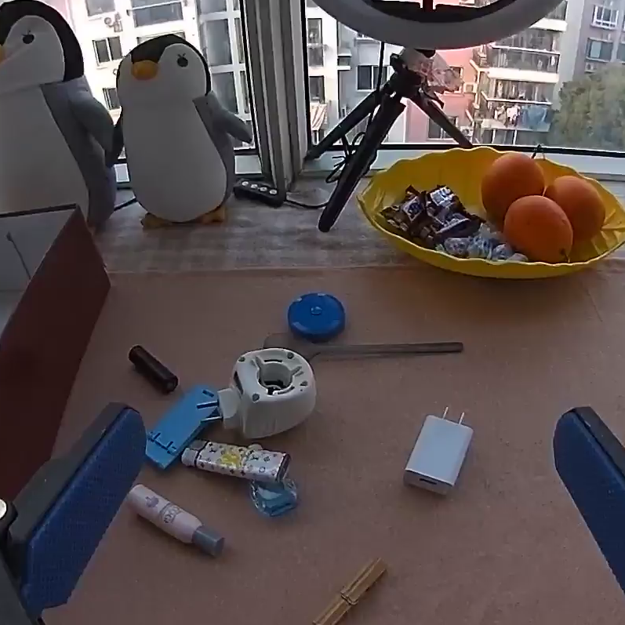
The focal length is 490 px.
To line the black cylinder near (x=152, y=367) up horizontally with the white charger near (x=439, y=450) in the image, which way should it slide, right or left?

right

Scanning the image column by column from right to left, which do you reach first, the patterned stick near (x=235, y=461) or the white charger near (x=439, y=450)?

the white charger

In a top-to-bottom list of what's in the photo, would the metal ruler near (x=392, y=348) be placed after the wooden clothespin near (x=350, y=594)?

no

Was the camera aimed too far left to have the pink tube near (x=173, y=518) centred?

no

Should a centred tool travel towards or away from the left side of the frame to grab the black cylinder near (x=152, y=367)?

towards

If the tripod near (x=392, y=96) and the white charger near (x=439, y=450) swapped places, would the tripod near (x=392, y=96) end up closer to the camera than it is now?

yes

